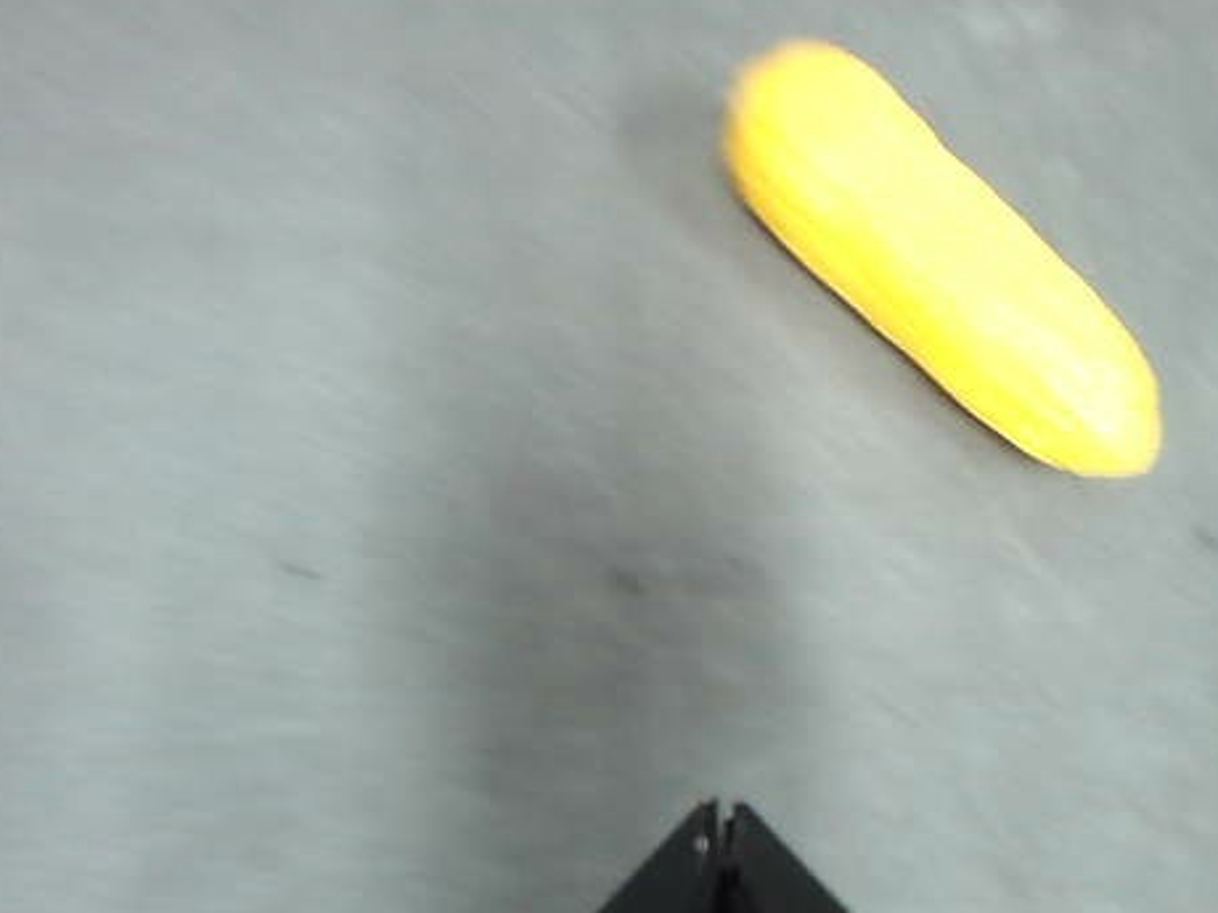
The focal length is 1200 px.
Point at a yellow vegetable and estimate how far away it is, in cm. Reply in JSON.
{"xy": [835, 162], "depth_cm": 28.8}
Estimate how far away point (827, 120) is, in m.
0.29
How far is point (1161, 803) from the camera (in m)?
0.28
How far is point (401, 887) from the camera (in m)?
0.25
